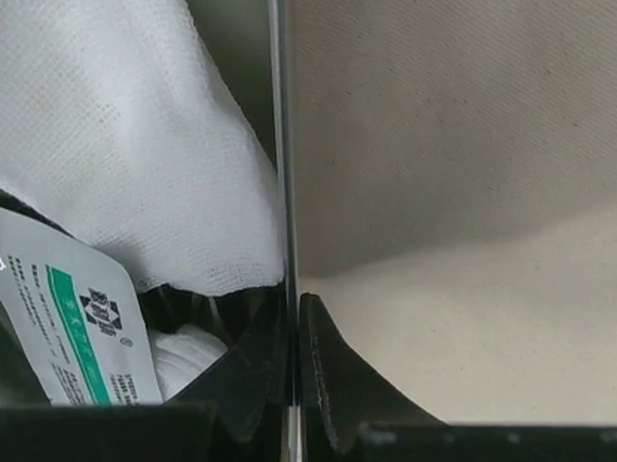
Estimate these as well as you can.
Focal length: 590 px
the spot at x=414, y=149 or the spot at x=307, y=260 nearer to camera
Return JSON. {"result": "spot at x=414, y=149"}
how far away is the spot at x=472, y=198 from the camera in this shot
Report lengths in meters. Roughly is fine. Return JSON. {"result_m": 0.13}
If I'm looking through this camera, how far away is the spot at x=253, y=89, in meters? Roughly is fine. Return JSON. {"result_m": 0.11}
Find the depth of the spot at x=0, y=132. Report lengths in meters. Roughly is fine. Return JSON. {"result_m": 0.10}
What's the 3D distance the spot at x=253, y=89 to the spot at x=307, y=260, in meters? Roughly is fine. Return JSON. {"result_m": 0.06}
